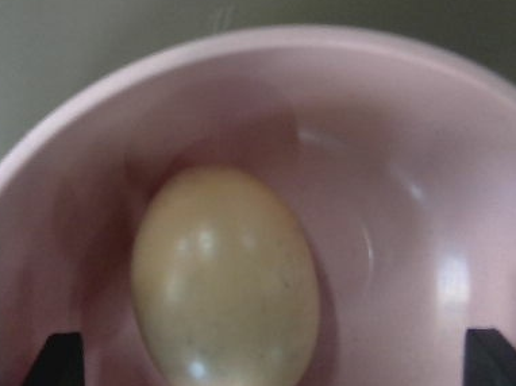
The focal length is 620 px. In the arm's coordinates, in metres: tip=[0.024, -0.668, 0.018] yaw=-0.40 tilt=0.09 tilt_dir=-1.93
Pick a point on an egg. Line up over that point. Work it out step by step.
Egg: pixel (224, 289)
Going straight down, the gripper lands at: (269, 346)
Offset right in the image: about -0.011 m
Offset up in the image: about 0.024 m
Image right, in the arm's axes = (cos(yaw), sin(yaw)) = (cos(-0.40), sin(-0.40)) = (0.921, -0.389)
Image up, in the arm's axes = (-sin(yaw), cos(yaw)) = (0.389, 0.921)
Move = offset right * image right + offset up * image up = -0.011 * (0.921, -0.389) + 0.024 * (0.389, 0.921) = (-0.001, 0.026) m
Target = tip + move = (0.024, -0.668) + (-0.001, 0.026) = (0.023, -0.642) m
Length of the move = sqrt((-0.001)^2 + 0.026^2) = 0.026 m
Lined up already (within 0.02 m)? 0.026 >= 0.02, so no
